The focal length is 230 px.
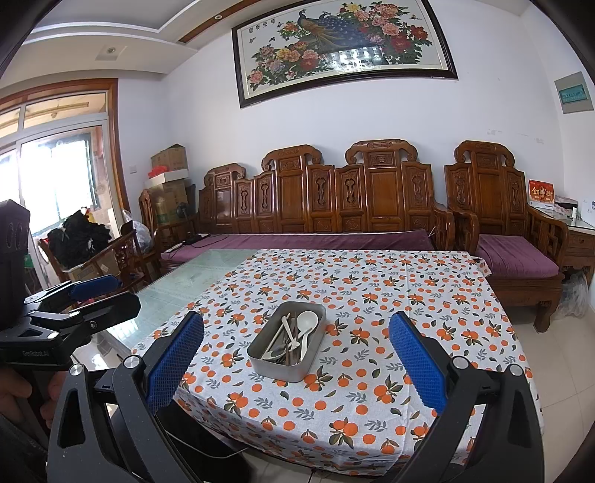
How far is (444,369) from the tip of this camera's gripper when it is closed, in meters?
0.09

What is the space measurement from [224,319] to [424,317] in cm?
55.7

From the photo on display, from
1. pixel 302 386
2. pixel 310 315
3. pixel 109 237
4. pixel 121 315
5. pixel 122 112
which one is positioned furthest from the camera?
pixel 122 112

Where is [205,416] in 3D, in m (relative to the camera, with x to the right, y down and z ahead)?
(-0.223, 0.405, 0.419)

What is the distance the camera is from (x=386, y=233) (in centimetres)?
145.2

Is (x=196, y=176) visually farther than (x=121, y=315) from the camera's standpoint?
Yes

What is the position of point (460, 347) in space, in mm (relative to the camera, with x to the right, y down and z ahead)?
(364, 215, 377)

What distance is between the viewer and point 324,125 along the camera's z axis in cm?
156.4

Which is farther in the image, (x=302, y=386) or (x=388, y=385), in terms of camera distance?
(x=302, y=386)

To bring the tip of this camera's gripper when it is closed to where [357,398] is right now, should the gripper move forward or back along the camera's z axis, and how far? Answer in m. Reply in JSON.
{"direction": "forward", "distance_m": 0.212}

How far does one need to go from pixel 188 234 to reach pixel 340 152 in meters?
1.60

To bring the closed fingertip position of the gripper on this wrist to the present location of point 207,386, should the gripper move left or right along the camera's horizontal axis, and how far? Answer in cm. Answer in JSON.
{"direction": "left", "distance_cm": 19.1}

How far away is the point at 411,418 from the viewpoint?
0.27 m

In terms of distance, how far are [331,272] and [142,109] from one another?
2.77 m

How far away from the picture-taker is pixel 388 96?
1290 millimetres

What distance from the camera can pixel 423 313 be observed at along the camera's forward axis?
0.53 meters

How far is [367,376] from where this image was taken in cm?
38.6

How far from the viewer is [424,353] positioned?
7.8 cm

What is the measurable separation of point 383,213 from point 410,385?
1.33 m

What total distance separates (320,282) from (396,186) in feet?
3.48

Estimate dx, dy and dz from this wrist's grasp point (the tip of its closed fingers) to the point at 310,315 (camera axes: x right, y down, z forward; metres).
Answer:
(0.034, 0.128, 0.434)

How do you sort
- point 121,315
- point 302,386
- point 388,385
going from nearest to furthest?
1. point 121,315
2. point 388,385
3. point 302,386

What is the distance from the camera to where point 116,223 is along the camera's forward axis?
191.1 centimetres

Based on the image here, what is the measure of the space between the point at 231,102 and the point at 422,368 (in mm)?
2332

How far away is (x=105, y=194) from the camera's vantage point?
1.84 meters

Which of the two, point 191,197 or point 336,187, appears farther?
point 191,197

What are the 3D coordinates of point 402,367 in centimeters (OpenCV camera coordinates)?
(21.5, 23.5, 38.3)
